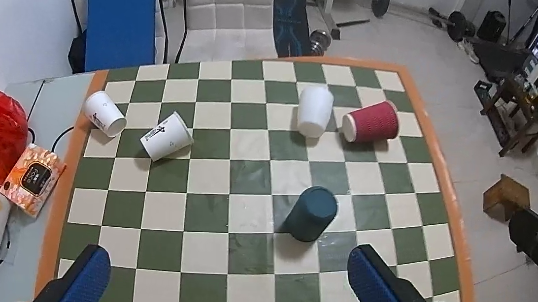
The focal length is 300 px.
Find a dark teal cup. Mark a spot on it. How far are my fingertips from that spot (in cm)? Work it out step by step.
Where the fingertips would meet: pixel (225, 237), depth ≈ 13.1 cm
Dark teal cup: pixel (310, 213), depth ≈ 42.2 cm
Ahead = object depth − fingertip depth = 42.2 − 13.1 = 29.1 cm
Right of the fingertips ≈ 12.3 cm
Down from the fingertips ≈ 4.5 cm
Total distance = √(ahead² + right² + down²) = √(29.1² + 12.3² + 4.5²) = 31.9 cm
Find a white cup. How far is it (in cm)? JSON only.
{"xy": [314, 111], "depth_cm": 58.3}
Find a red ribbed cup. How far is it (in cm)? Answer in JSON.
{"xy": [369, 121], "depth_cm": 56.7}
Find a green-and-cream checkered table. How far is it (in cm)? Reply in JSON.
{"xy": [404, 246], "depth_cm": 49.5}
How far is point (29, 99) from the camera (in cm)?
70.2
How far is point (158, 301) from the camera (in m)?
0.455
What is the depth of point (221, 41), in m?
1.253
